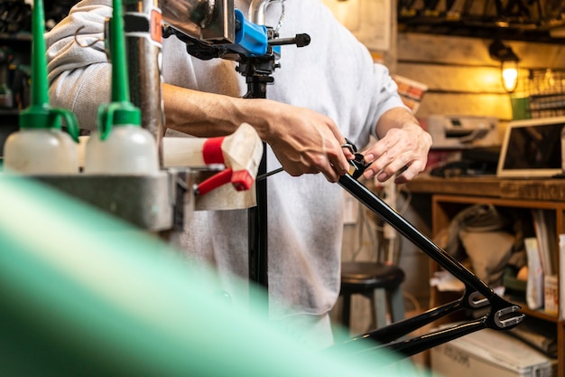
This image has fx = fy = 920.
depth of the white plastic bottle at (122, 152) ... 0.98 m
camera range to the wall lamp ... 3.65 m
